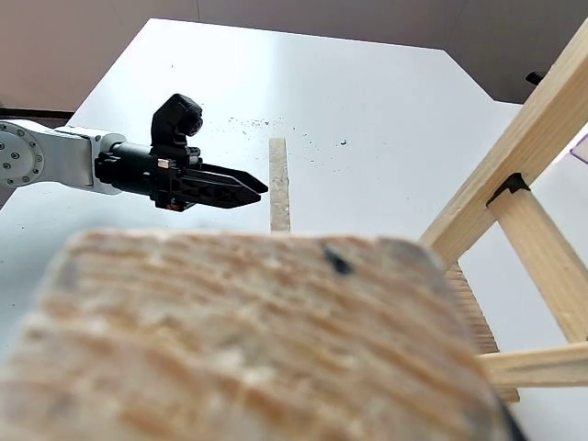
Prompt: Estimate, in the real 3D scene, the distance from pixel x=480, y=322 to pixel x=360, y=228.
Response: 14.0 centimetres

Prompt: Pixel x=480, y=322 and pixel x=419, y=120: which is further from the camera?
Response: Pixel x=419, y=120

Prompt: How far off is pixel x=166, y=38 from whoever took this picture?
Response: 58.6 centimetres

